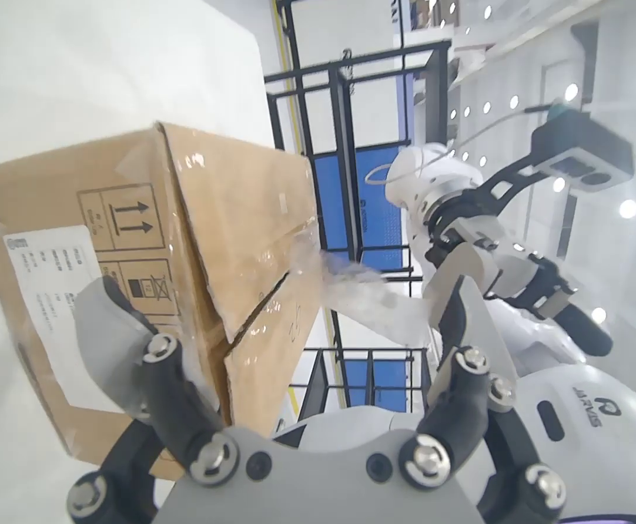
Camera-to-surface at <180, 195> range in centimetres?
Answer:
14.5
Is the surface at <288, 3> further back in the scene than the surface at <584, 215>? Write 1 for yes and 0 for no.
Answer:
0
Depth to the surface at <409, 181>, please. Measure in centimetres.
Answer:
32.5
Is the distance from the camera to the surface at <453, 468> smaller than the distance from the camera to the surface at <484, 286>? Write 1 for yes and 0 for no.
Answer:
1
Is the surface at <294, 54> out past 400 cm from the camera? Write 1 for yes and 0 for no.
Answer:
0
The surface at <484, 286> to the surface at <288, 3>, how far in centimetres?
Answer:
333.4
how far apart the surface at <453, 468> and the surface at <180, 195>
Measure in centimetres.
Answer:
15.5
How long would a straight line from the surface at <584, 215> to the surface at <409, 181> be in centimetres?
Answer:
529.4
